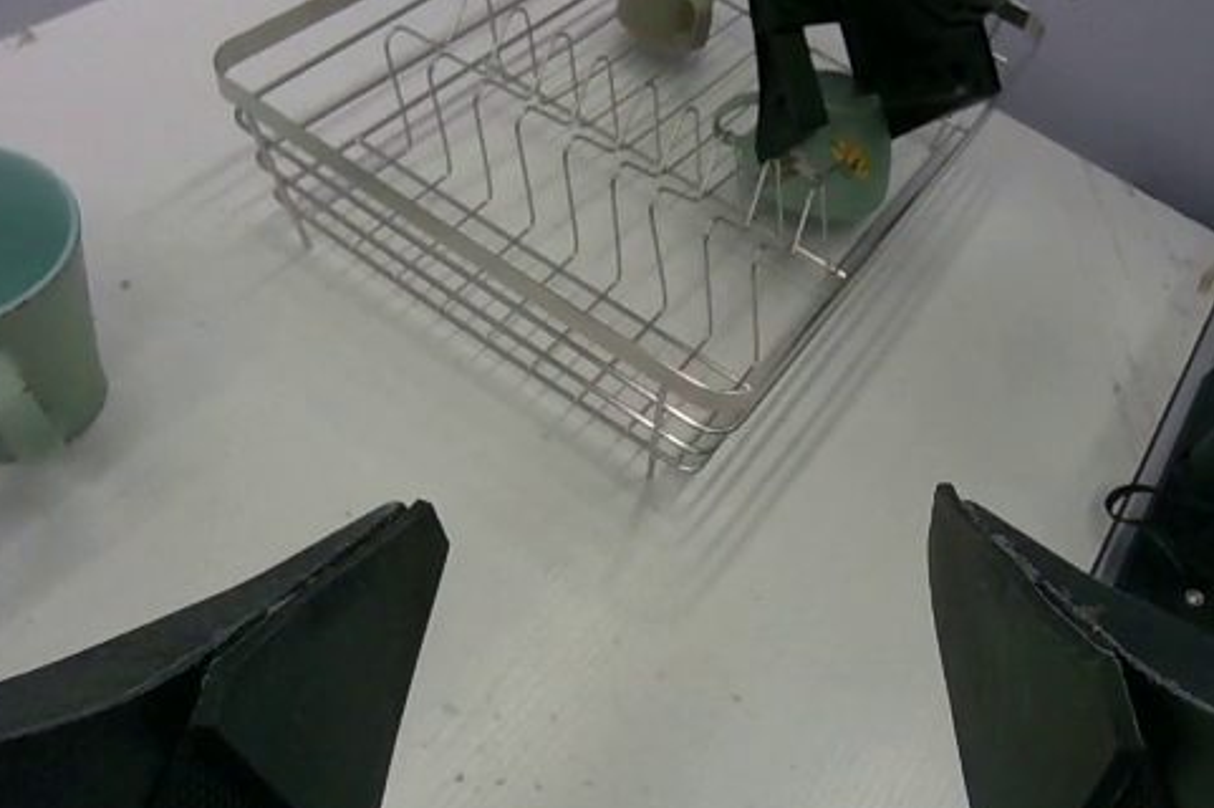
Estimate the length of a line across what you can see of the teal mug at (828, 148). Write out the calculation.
Physical size: about 9.1 cm
Edge pixels: (741, 175), (886, 132)
Apparent size = sqrt((886 - 741)^2 + (175 - 132)^2) = 151 px
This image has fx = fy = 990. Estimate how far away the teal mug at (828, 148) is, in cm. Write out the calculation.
Distance = focal length * physical size / apparent size = 990 * 9.1 / 151 = 59.7 cm
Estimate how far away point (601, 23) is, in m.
0.72
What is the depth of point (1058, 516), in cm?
54.3
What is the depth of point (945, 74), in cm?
51.5
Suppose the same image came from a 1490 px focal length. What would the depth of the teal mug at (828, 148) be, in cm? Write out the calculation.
Distance = focal length * physical size / apparent size = 1490 * 9.1 / 151 = 89.8 cm
